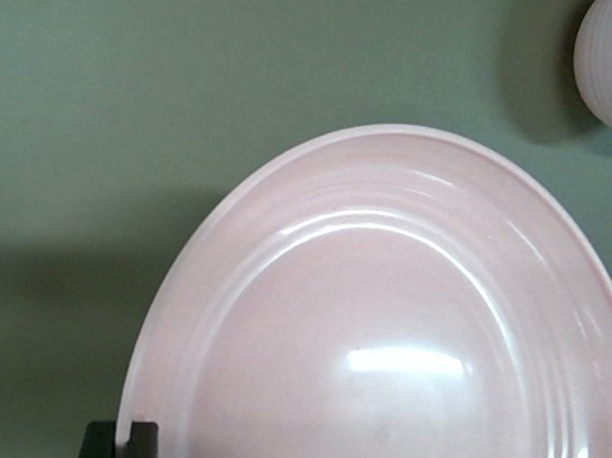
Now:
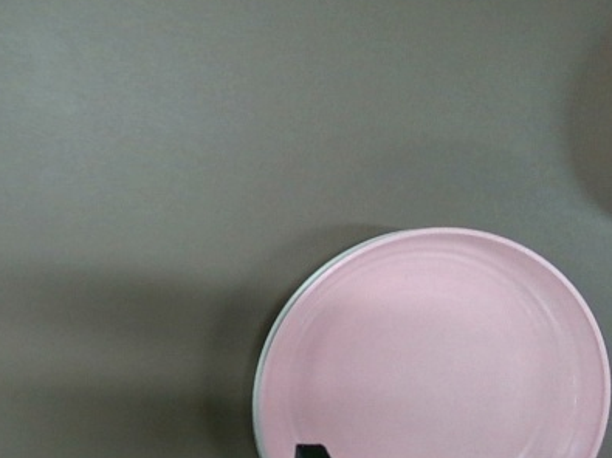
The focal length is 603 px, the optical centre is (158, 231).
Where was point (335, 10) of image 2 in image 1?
out of view
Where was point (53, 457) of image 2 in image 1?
[80, 392]
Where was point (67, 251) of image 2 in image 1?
[86, 188]
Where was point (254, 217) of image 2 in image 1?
[257, 147]
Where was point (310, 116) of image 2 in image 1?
[302, 52]
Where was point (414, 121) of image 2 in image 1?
[385, 57]
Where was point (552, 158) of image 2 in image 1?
[486, 89]
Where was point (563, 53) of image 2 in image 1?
out of view
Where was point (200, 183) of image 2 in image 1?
[209, 116]
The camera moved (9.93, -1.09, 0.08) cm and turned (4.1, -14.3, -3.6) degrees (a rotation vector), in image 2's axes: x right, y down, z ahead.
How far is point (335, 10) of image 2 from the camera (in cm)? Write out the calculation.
Same point in image 1: out of view, so can't triangulate
Depth ~ 34.3 cm
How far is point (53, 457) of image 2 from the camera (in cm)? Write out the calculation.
Same point in image 1: (80, 392)
Lens distortion: small
With the camera's turn undone = (80, 392) rotated by (-4.1, 14.3, 3.6) degrees = (220, 438)
Disparity in x = 220 - 53 = 167 px
Pixels from centre = 220 - 158 = 62 px
Depth = (focal length * move right - pixels from centre * move ahead) / disparity = (603 * 9.93 - 62 * 0.08) / 167 = (5987.79 - 4.96) / 167 = 5982.83 / 167 = 35.8 cm
